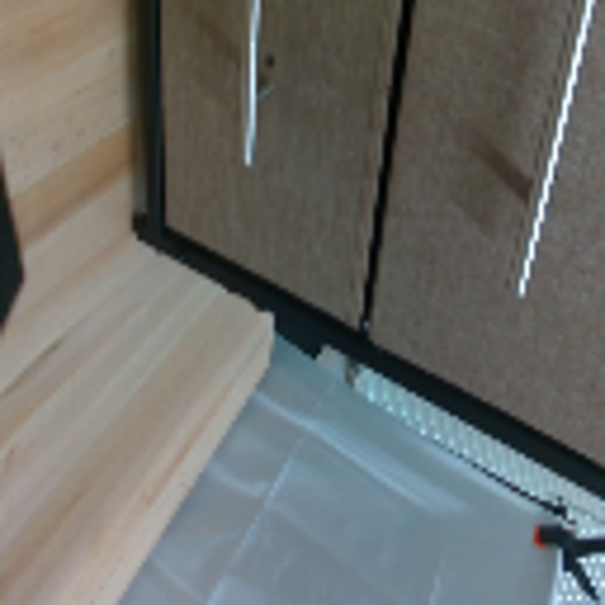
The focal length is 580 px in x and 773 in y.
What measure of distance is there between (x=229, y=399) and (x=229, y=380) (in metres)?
0.029

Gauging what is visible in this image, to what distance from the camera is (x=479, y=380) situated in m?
0.441

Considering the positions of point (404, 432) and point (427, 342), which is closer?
point (427, 342)

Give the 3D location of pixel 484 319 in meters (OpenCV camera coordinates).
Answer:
(0.131, 0.010, 0.424)

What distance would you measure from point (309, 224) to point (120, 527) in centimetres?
36.8

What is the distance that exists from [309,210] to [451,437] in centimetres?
63.7

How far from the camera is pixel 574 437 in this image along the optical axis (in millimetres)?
421

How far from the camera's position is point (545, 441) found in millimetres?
433

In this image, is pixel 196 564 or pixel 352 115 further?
pixel 196 564

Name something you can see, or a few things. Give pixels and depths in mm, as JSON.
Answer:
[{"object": "top drawer", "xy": [508, 215], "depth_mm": 393}]

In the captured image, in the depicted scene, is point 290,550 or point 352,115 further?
point 290,550

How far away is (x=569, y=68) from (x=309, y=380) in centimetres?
75.2

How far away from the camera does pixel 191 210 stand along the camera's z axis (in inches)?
20.81

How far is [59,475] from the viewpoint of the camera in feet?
1.746

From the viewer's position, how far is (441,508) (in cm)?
92.2

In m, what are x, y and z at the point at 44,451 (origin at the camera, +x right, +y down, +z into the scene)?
(-0.222, 0.097, 0.507)

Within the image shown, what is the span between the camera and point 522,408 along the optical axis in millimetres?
433

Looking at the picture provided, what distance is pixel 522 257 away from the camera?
36.6cm
